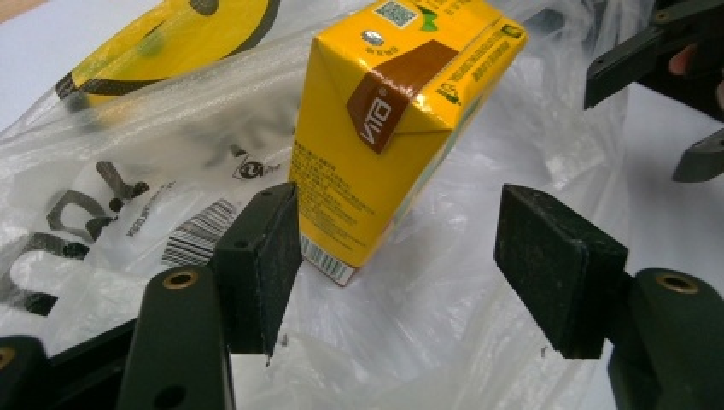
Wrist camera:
Looking at the yellow carton located at (388, 128) and pixel (70, 108), the one further back is pixel (70, 108).
Pixel (420, 108) and pixel (57, 110) differ in depth, and the closer of them is pixel (420, 108).
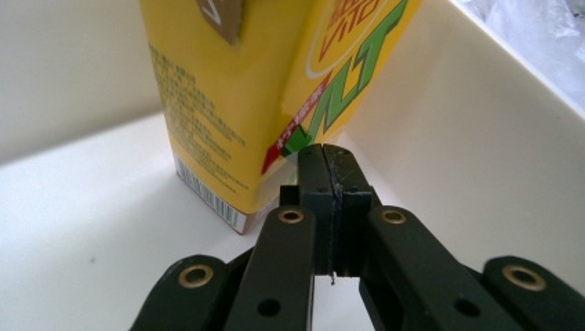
Looking at pixel (443, 162) and pixel (556, 124), the one further back is pixel (443, 162).
Pixel (523, 48) and pixel (337, 312) differ in depth, and the closer of them is pixel (337, 312).
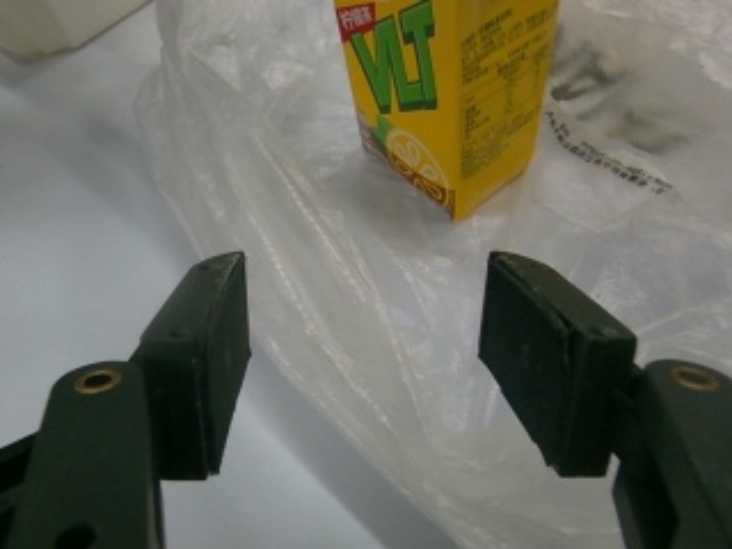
Looking at the carton located at (449, 94) and pixel (136, 264), the one further back is pixel (136, 264).
Pixel (717, 227) and pixel (115, 174) differ in depth, and the closer of them is pixel (717, 227).
